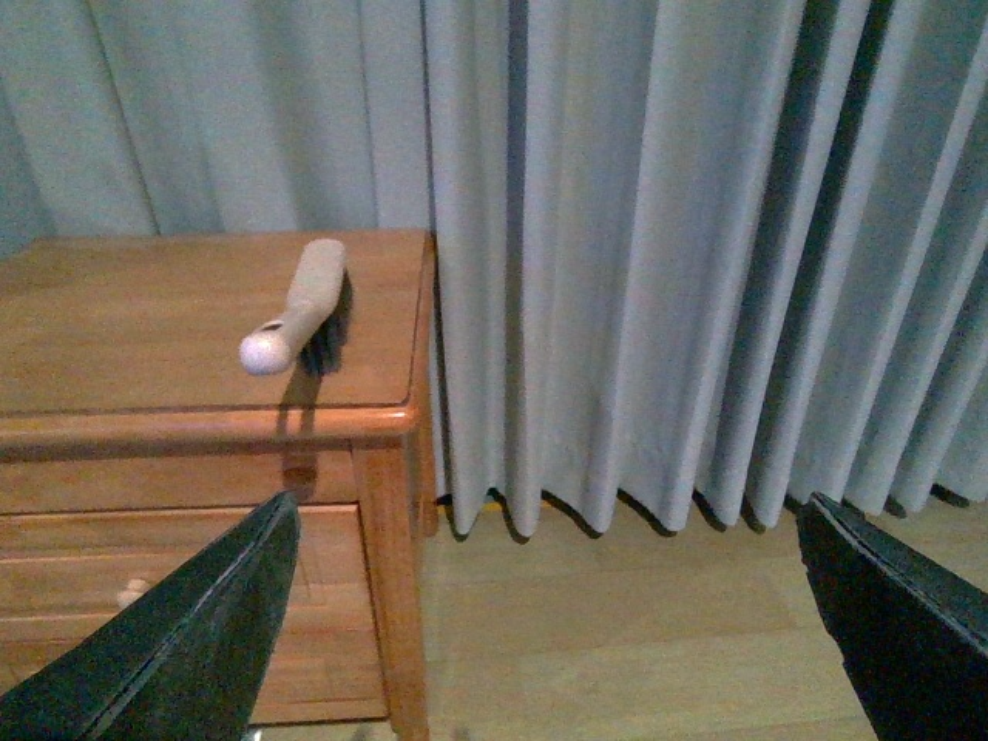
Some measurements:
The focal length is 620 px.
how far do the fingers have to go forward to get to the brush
13.0 inches.
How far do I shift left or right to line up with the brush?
5.8 inches left.
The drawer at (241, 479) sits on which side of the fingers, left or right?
Left.
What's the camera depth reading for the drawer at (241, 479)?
18.0 inches.
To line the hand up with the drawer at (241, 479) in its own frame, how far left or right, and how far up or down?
7.8 inches left and 8.8 inches down.
